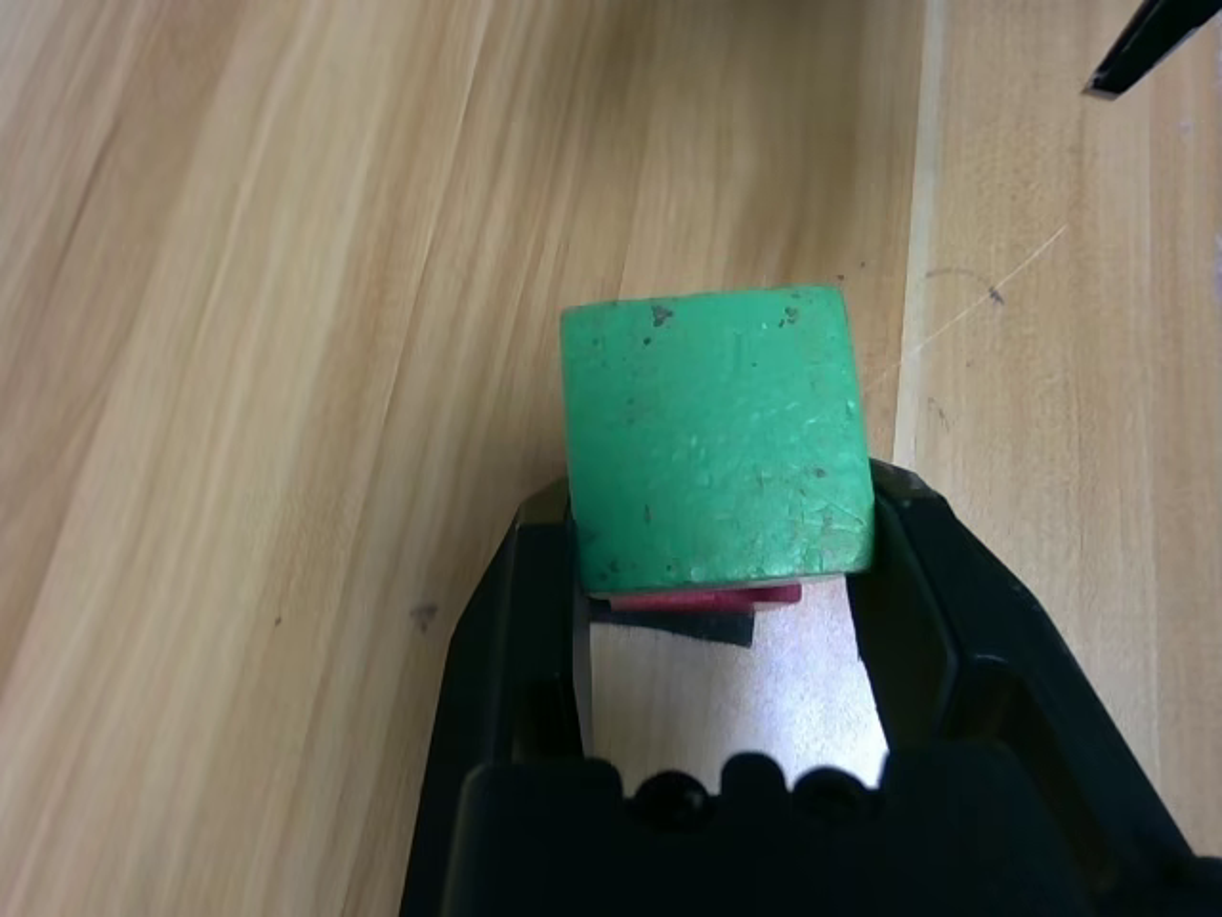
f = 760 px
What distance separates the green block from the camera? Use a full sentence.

Along the camera's viewing axis, the green block is 10.7 centimeters out.

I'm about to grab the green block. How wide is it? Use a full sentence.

The real width of the green block is roughly 4.2 centimeters.

